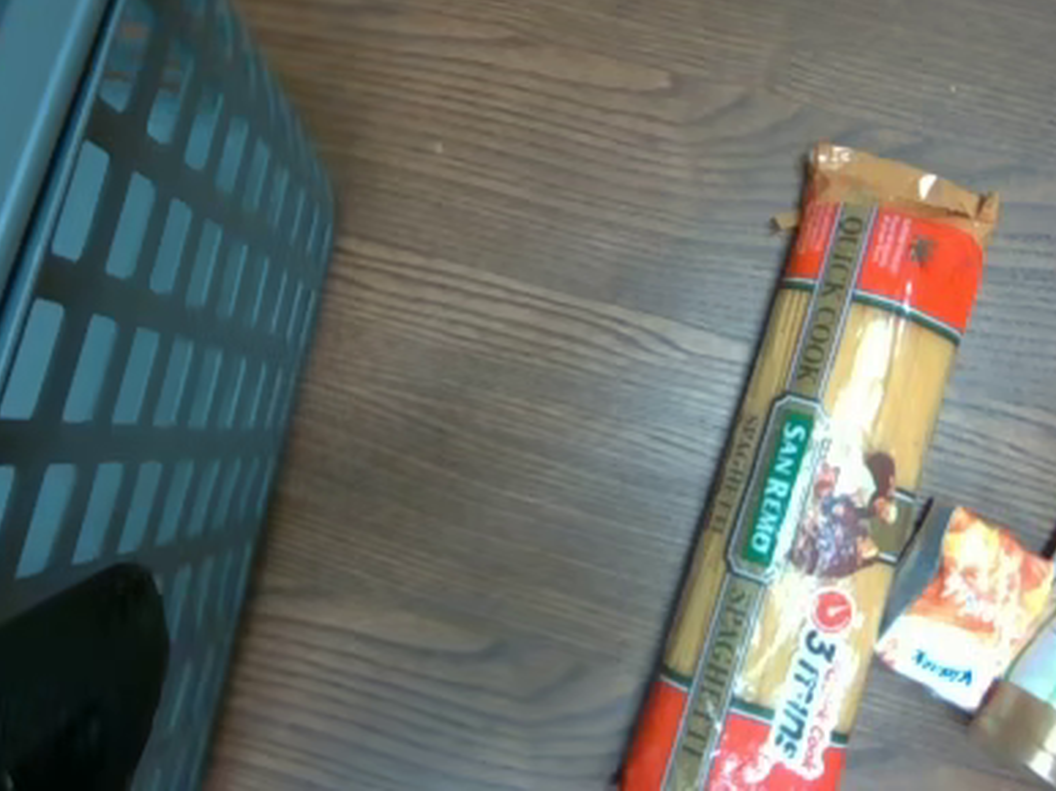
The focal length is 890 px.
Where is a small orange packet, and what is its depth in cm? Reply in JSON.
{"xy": [964, 604], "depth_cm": 37.1}
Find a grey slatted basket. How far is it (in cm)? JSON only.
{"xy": [36, 192], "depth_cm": 16.0}
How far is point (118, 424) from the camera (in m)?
0.237
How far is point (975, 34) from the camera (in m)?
0.450
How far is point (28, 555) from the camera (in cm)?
20.6
